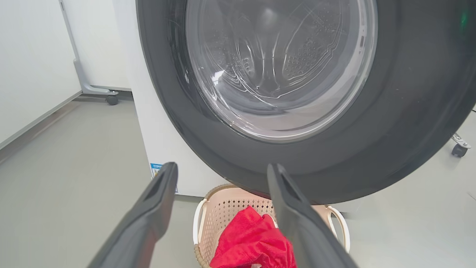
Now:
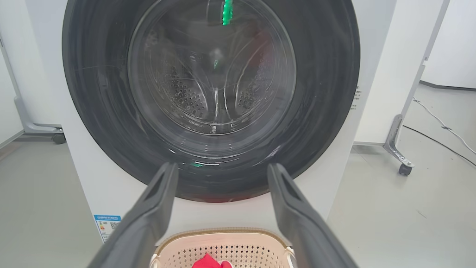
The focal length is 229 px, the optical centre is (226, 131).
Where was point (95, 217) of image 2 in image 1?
[152, 165]
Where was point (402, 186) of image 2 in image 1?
[454, 167]
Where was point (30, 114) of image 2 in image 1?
[87, 76]
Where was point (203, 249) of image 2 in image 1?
[246, 202]
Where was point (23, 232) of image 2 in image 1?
[87, 176]
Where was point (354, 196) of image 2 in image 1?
hidden
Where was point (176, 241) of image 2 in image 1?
[222, 191]
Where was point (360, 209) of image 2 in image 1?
[405, 185]
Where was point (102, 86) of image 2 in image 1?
[163, 42]
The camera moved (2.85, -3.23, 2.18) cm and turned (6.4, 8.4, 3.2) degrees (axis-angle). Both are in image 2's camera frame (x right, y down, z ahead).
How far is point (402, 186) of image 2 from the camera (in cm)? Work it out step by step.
In image 1: (454, 167)
Lens distortion: too large to triangulate
Depth ≈ 90.3 cm
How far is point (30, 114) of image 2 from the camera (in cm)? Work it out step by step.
In image 1: (87, 76)
Lens distortion: too large to triangulate
Depth ≈ 103.3 cm
